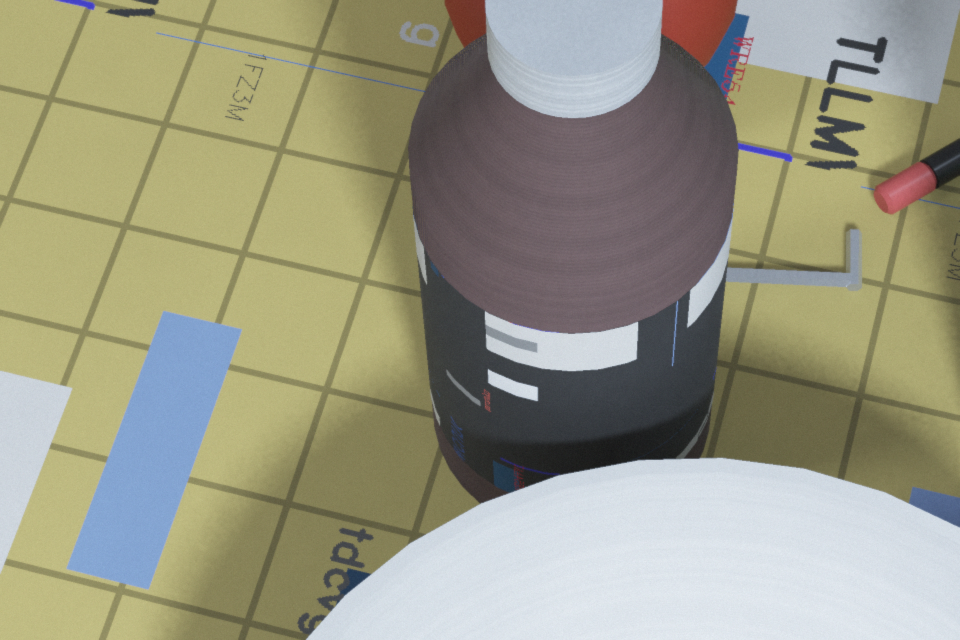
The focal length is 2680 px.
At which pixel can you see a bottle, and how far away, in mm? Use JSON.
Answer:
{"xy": [571, 242], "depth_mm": 475}

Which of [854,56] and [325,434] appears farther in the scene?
[854,56]

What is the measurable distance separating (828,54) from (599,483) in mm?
158

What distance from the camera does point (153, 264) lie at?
23.98 inches

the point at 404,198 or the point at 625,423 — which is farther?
the point at 404,198

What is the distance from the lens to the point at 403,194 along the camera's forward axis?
2.022 feet

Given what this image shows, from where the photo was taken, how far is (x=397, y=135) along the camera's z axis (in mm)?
624

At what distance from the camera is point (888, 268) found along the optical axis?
0.60 m

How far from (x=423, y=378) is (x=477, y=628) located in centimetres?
7.8

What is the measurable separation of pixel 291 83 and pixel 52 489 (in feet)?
0.38

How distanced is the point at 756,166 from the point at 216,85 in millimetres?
128

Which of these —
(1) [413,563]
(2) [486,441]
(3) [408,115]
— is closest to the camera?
(1) [413,563]

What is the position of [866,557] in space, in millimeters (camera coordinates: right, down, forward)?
(76, 47, 527)

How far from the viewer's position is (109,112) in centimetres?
62.9

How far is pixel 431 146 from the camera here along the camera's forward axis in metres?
0.49

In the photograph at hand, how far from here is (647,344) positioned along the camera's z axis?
504 mm

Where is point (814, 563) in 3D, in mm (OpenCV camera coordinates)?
(66, 48, 533)

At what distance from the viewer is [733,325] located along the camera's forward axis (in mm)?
598
